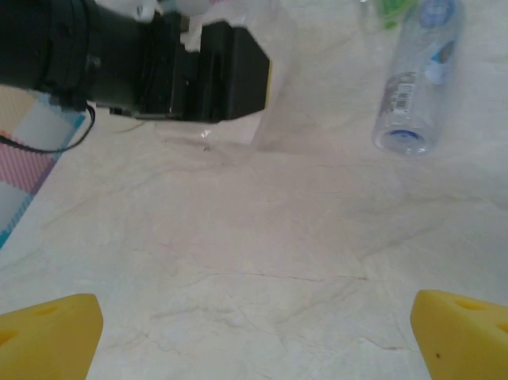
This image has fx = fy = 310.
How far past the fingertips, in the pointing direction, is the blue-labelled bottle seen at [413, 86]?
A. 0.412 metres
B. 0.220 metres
B. 0.220 metres
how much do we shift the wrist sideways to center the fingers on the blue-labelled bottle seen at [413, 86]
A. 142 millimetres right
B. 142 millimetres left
A. 142 millimetres right
